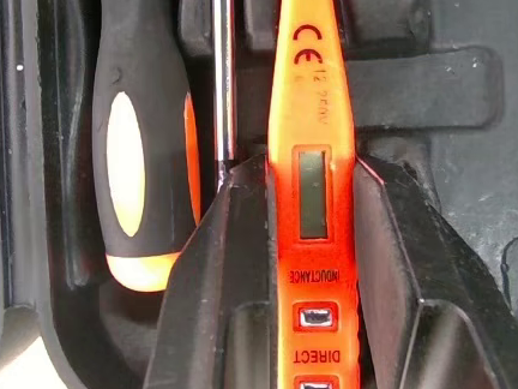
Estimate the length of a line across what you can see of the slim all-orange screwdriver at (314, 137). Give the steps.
True size ≈ 1.7 cm
Endpoints: (269, 139), (354, 137)
Size in the image = √((354 - 269)² + (139 - 137)²) = 85 px
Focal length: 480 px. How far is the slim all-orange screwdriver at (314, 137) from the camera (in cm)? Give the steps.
Depth = focal length × true size / size in the image = 480 × 1.7 / 85 = 9.6 cm
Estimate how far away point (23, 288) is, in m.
0.11
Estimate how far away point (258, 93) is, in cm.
11.2
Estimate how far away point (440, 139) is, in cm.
10.7
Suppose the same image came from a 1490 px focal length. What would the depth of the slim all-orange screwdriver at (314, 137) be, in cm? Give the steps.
Depth = focal length × true size / size in the image = 1490 × 1.7 / 85 = 29.8 cm
